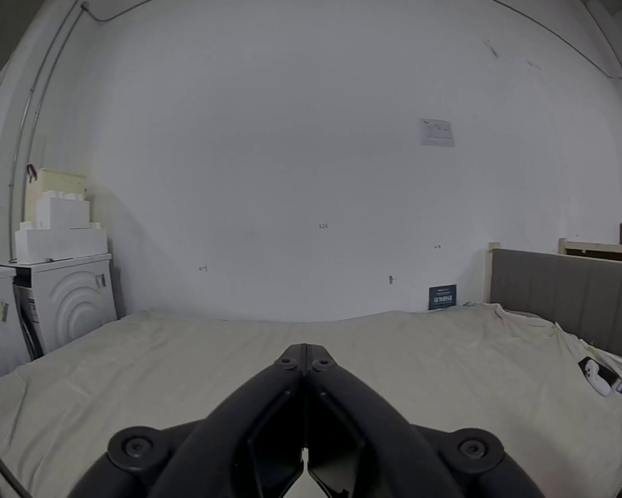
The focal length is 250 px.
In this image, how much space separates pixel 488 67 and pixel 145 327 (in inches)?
103.45

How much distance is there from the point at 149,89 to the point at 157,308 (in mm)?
1432

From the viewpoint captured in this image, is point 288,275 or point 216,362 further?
point 288,275

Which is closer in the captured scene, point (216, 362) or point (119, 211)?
point (216, 362)

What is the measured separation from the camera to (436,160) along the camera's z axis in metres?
1.173

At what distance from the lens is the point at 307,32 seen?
1.125 m

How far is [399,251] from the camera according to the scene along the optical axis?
1.209m

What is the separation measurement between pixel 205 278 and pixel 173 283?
21.6cm

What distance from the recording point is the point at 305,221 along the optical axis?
1.205 metres

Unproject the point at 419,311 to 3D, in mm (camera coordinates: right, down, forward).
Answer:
(590, 343, 1223)

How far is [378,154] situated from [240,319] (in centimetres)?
113.5

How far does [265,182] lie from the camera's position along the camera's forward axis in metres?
1.195

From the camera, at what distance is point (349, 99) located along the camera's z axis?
1.158m

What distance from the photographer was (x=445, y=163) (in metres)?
1.173

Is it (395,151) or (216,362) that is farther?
(395,151)

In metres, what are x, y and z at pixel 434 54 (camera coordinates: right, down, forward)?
(0.810, -1.252, 1.112)

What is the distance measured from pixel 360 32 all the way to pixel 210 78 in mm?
987

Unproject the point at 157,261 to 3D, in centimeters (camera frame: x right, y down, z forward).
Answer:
(-88.6, 7.9, 123.0)

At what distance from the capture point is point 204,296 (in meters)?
1.234

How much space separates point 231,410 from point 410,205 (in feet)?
4.215

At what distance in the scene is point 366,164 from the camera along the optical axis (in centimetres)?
118.3
